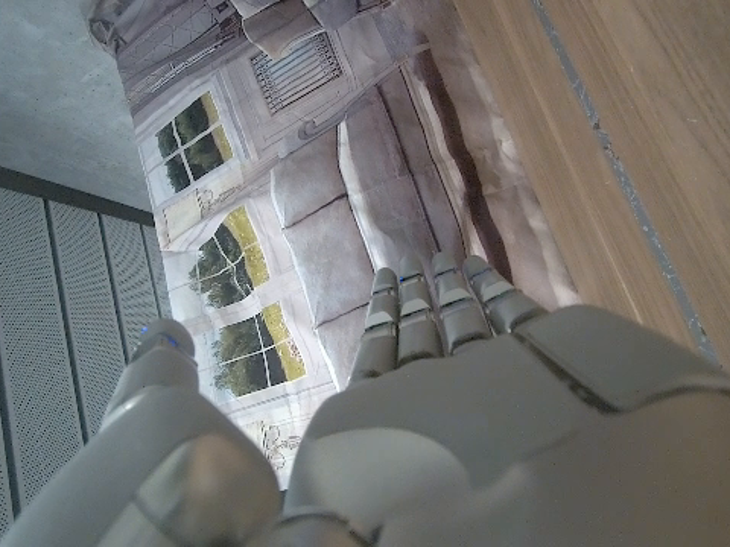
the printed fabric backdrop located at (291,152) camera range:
74 centimeters
